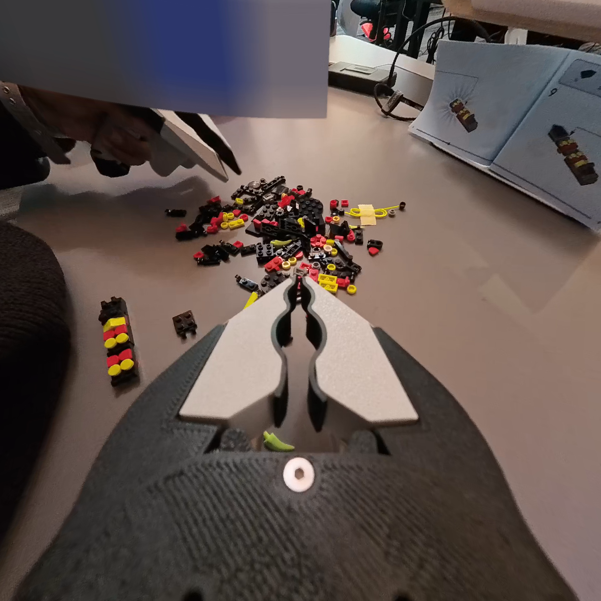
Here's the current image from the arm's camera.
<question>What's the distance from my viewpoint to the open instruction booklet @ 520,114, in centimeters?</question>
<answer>26.9 cm</answer>
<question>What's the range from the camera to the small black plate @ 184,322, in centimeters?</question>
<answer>20.5 cm</answer>
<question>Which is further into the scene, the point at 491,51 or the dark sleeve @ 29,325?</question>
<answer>The point at 491,51</answer>
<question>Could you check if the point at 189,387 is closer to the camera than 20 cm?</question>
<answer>Yes</answer>
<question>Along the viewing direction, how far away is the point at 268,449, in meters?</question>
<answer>0.156 m</answer>
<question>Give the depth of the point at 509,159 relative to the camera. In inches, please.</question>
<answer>11.2 in</answer>
